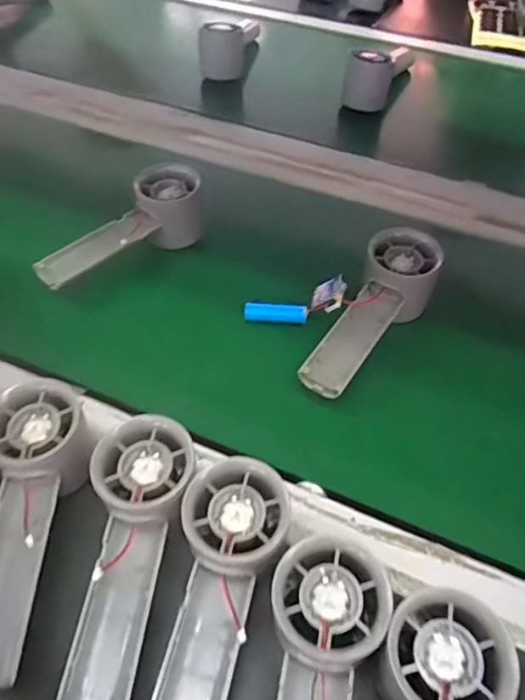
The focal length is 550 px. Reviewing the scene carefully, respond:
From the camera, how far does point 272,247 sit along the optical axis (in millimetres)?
571

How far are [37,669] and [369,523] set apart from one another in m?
0.209

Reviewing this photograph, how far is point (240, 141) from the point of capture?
61.9 centimetres

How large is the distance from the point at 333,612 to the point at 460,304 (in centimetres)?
36.5

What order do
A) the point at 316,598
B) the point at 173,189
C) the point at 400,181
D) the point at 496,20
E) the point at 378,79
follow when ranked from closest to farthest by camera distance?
the point at 316,598 < the point at 173,189 < the point at 400,181 < the point at 378,79 < the point at 496,20

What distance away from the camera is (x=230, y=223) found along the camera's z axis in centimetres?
55.6

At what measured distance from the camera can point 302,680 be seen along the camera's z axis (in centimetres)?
26.9

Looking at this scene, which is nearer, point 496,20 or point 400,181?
point 400,181

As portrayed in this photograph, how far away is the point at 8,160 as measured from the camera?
59.6cm

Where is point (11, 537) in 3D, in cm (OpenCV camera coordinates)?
(-14.3, 10.7, 31.5)

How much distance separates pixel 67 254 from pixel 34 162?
0.201 meters

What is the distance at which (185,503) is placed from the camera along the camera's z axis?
0.295 meters

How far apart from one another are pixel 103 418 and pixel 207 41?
1.695ft

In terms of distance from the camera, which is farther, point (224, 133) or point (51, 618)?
point (224, 133)

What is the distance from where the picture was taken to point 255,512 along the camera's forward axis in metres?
0.305

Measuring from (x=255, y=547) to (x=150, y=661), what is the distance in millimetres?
74

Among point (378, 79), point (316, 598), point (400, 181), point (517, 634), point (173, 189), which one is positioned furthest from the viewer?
point (378, 79)

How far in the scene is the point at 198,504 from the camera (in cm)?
30.3

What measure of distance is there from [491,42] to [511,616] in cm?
78.5

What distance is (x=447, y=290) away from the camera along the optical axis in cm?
55.8

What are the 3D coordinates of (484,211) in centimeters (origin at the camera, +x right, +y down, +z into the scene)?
(22.3, -13.8, 55.4)

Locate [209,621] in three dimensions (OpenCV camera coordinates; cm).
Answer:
(-2.8, 14.3, 29.1)
